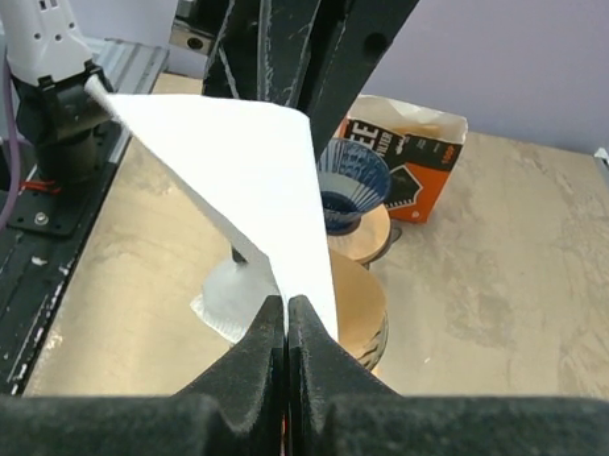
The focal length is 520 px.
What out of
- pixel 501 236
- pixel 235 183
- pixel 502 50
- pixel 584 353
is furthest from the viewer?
pixel 502 50

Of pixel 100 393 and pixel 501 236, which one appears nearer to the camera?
pixel 100 393

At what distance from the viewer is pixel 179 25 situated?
200 millimetres

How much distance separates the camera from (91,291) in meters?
0.518

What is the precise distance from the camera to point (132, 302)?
1.700 ft

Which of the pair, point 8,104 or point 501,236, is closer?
point 8,104

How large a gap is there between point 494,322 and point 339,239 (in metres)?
0.227

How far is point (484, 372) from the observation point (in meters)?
0.541

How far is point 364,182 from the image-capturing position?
51.4 centimetres

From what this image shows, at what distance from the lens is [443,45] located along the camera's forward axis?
0.780 meters

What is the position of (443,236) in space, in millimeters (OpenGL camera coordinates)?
(177, -11, -666)

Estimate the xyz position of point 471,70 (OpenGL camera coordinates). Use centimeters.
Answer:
(25.5, 24.1, -80.6)

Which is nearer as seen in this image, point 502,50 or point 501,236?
point 501,236

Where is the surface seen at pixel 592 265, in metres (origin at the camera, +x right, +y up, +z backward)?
(0.378, -0.050, -0.682)

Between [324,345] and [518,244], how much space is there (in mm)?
642

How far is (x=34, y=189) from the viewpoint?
1.878ft

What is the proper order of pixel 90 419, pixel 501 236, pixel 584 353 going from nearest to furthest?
pixel 90 419 → pixel 584 353 → pixel 501 236

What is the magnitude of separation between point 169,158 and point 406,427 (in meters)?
0.114

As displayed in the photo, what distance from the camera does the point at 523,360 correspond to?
1.843ft

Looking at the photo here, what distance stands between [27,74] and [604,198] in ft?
2.558

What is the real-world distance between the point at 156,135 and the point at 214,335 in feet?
1.319

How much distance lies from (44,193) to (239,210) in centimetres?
51.3

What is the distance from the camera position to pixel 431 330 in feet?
1.855
